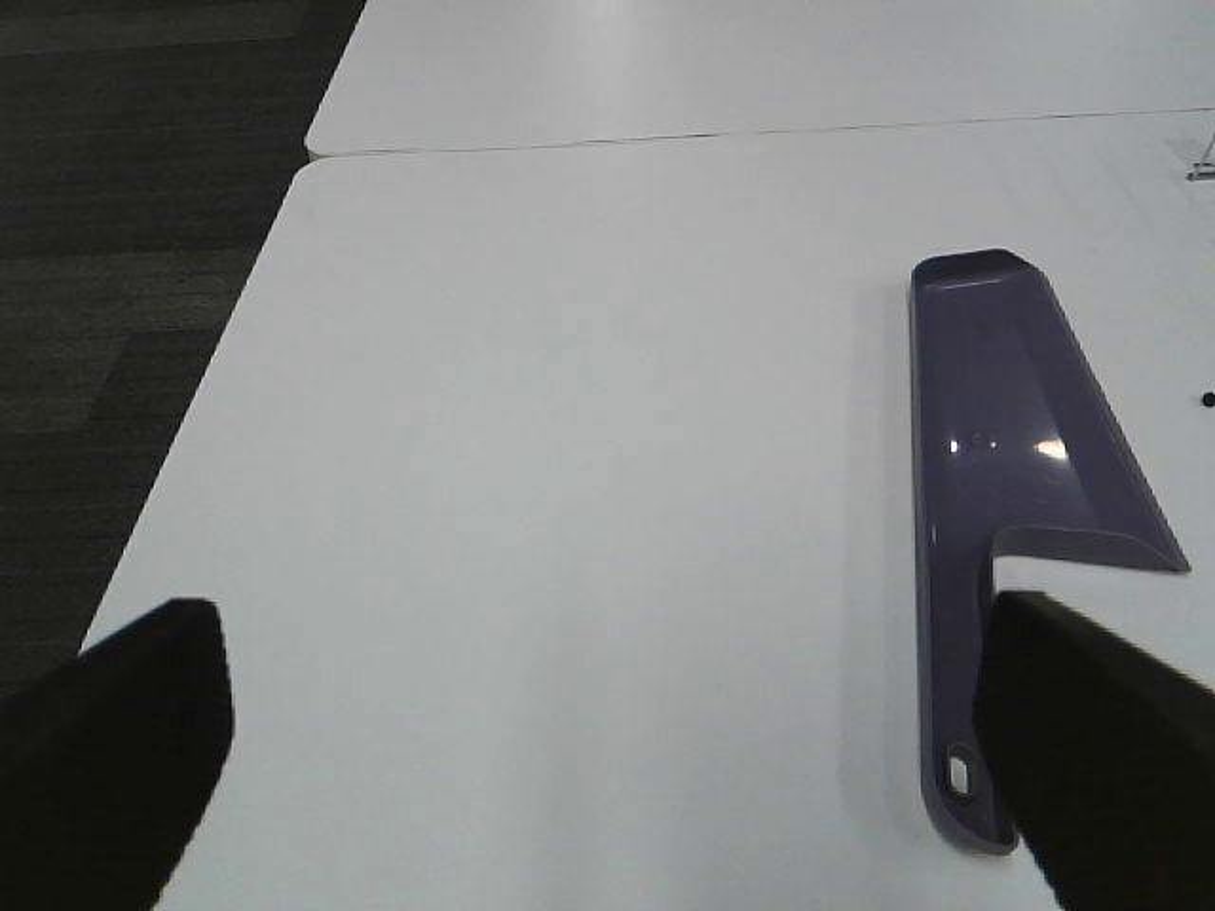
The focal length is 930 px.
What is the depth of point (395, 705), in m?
0.40
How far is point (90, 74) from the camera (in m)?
2.32
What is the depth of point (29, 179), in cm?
204.5
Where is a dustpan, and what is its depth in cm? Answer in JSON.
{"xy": [1007, 437], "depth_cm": 47.0}
